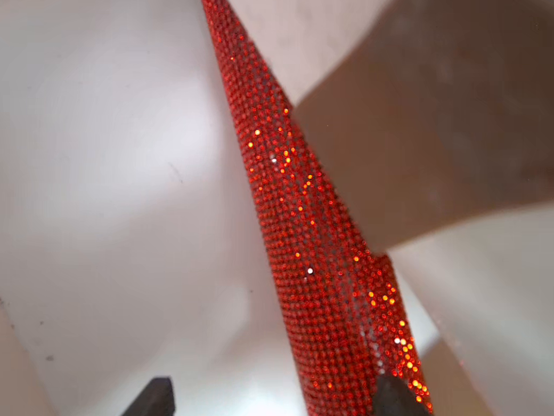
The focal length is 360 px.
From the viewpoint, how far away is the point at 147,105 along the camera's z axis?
0.462 feet

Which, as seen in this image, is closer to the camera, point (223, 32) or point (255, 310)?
point (223, 32)

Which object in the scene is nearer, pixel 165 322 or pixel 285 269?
pixel 285 269

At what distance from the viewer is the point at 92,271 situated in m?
0.138

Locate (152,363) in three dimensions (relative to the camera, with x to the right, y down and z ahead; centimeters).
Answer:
(-4.8, 5.5, 13.9)

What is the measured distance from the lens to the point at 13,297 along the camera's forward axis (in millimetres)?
133

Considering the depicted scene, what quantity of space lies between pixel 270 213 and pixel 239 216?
3.8cm

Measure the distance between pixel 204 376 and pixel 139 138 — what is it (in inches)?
3.55

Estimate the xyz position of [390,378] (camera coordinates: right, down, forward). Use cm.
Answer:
(2.9, 4.0, 9.3)

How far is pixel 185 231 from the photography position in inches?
5.59

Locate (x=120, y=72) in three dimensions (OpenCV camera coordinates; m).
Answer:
(-0.063, -0.051, 0.140)

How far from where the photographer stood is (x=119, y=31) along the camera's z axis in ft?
0.459

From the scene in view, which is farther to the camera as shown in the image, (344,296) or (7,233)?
(7,233)

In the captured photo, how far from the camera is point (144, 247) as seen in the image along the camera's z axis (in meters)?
0.140

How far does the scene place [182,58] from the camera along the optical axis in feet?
0.466

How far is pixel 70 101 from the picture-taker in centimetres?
13.8

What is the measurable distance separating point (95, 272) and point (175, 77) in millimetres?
78

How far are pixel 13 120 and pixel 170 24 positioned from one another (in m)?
0.070

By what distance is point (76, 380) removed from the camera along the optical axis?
135mm

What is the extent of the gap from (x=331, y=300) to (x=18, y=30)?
0.150 metres

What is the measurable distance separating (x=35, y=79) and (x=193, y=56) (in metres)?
0.062
